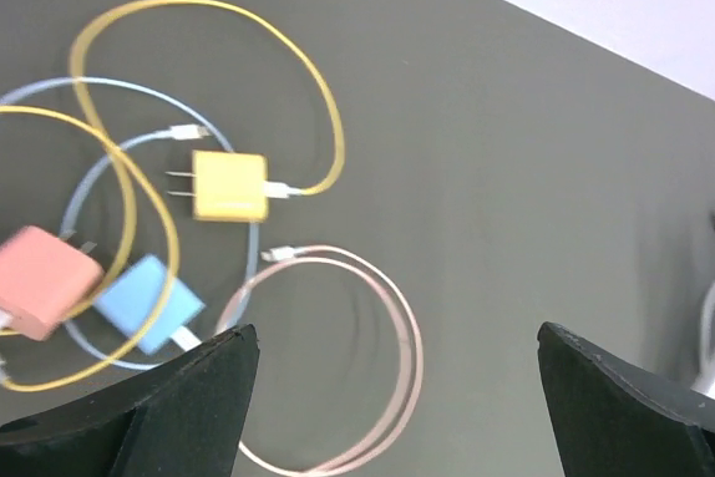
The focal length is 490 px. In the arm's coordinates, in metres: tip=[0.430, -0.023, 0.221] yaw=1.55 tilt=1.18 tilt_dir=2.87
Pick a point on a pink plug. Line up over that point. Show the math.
Pink plug: at (39, 275)
Spot straight below the gripper: (241, 365)
Offset right in the picture ≈ -0.113 m
Offset up in the picture ≈ 0.040 m
Picture right, in the arm's axes = (cos(yaw), sin(yaw)) = (cos(1.55), sin(1.55)) = (0.021, 1.000)
Picture up, in the arm's axes = (-sin(yaw), cos(yaw)) = (-1.000, 0.021)
Move = offset right * picture right + offset up * picture up = -0.113 * (0.021, 1.000) + 0.040 * (-1.000, 0.021) = (-0.042, -0.112) m
New position = tip + move = (0.430, -0.023) + (-0.042, -0.112) = (0.388, -0.135) m
Distance to move = sqrt((-0.042)^2 + (-0.112)^2) = 0.120 m
Already lined up (within 0.02 m)? 0.120 >= 0.02, so no
